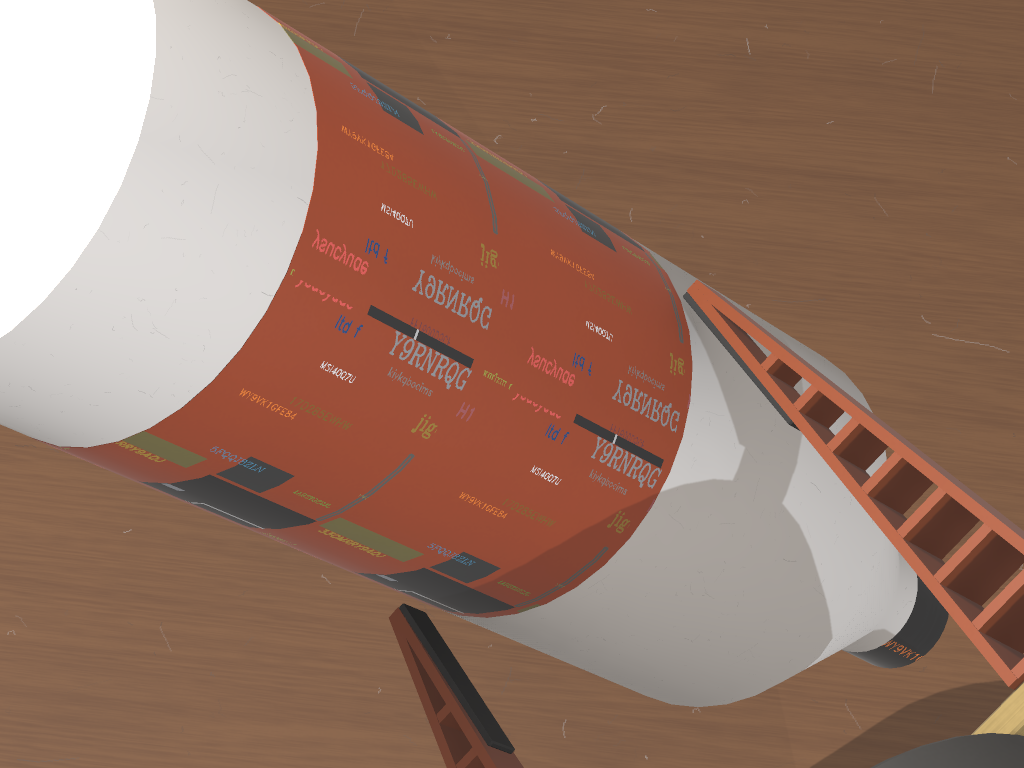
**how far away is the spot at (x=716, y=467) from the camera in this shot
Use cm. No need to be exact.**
About 58 centimeters

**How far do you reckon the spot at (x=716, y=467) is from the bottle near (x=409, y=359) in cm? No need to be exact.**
About 9 centimeters

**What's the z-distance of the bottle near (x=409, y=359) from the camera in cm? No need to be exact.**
About 51 centimeters

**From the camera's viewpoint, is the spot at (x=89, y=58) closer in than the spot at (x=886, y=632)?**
Yep

